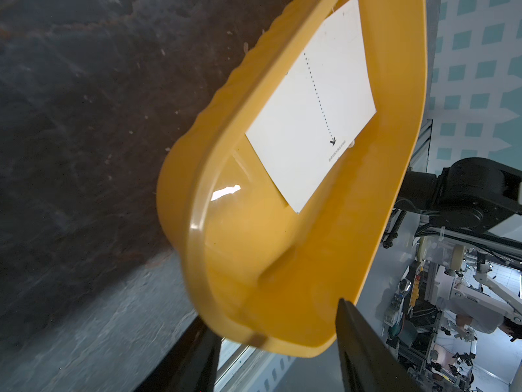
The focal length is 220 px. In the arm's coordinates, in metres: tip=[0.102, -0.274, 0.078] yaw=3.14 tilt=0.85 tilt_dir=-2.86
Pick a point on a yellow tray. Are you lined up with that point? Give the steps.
Yellow tray: at (273, 264)
Where the gripper would land if lowered straight down: (210, 264)
Offset right in the picture ≈ 0.053 m
Offset up in the picture ≈ -0.025 m
Picture right, in the arm's axes = (cos(yaw), sin(yaw)) = (cos(3.14), sin(3.14)) = (-1.000, 0.002)
Picture up, in the arm's axes = (-sin(yaw), cos(yaw)) = (-0.002, -1.000)
Move = offset right × picture right + offset up × picture up = 0.053 × (-1.000, 0.002) + (-0.025) × (-0.002, -1.000) = (-0.053, 0.025) m
Goal = tip + move = (0.102, -0.274) + (-0.053, 0.025) = (0.049, -0.249) m
Length of the move = √((-0.053)² + 0.025²) = 0.059 m
Lined up (within 0.02 m)? 0.059 ≥ 0.02, so no
